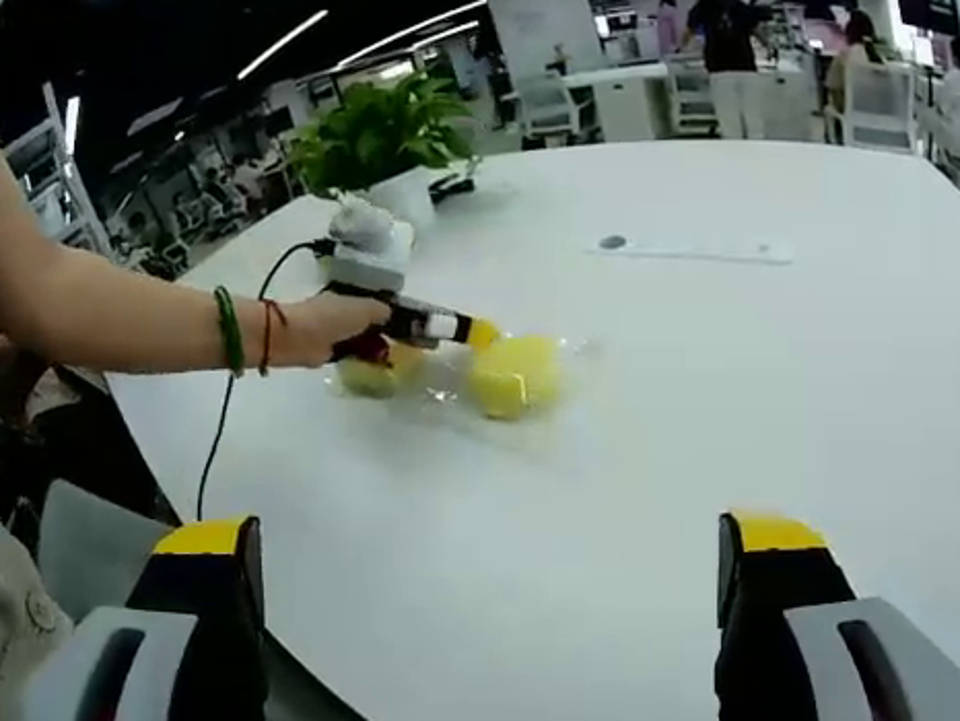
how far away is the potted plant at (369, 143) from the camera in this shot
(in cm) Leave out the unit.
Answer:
65.5
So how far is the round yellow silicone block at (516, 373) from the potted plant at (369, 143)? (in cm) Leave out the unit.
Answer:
50.2
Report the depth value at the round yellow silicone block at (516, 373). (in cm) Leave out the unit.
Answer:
36.4
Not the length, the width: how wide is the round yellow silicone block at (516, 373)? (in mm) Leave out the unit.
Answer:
76
